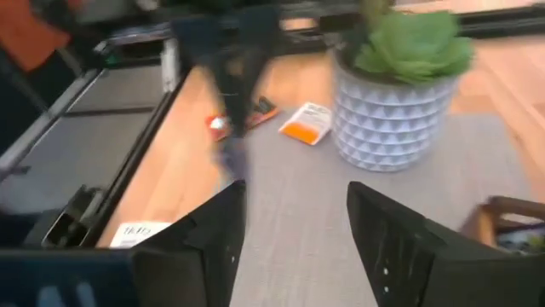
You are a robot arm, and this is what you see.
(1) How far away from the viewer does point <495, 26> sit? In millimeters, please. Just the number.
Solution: 506
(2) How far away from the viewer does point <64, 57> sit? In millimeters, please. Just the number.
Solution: 2265
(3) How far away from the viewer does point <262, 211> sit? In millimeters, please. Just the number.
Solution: 329
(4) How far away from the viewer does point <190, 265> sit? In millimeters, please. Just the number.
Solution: 51
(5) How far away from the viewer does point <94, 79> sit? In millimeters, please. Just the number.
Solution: 2451
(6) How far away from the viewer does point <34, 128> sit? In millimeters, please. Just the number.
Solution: 1966
